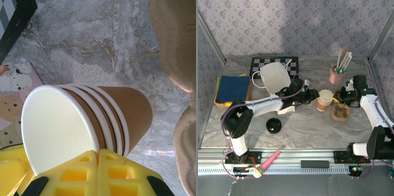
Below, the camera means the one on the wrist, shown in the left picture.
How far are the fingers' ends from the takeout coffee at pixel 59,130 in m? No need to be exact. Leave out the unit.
0.07
